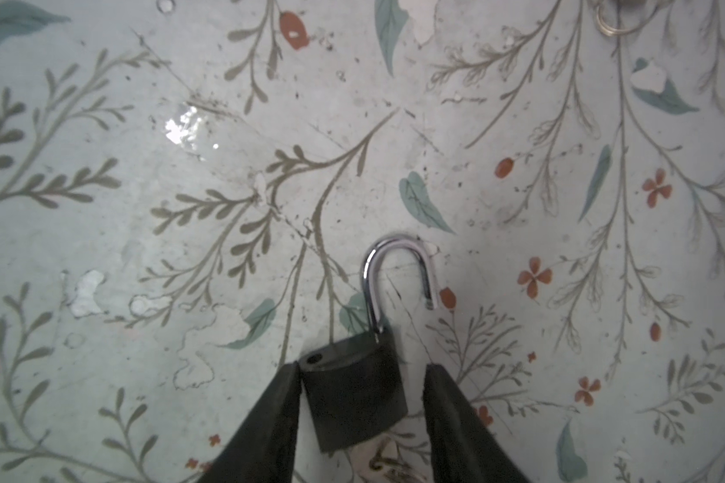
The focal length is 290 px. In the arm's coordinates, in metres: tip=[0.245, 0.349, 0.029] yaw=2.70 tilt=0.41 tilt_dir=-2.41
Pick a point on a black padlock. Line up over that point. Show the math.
Black padlock: pixel (350, 395)
Going straight down, the gripper lands at: (360, 380)
Gap right in the image ≈ -0.004 m
Gap up in the image ≈ 0.000 m
Image right, in the arm's axes = (cos(yaw), sin(yaw)) = (cos(2.70), sin(2.70)) = (-0.904, 0.427)
Image up, in the arm's axes = (-sin(yaw), cos(yaw)) = (-0.427, -0.904)
Move = gap right × image right + gap up × image up = -0.004 × (-0.904, 0.427) + 0.000 × (-0.427, -0.904) = (0.004, -0.002) m
New position = tip + move = (0.245, 0.349) + (0.004, -0.002) = (0.249, 0.347) m
Distance to move = √(0.004² + (-0.002)²) = 0.004 m
Lined up already (within 0.02 m)? 0.004 < 0.02, so yes
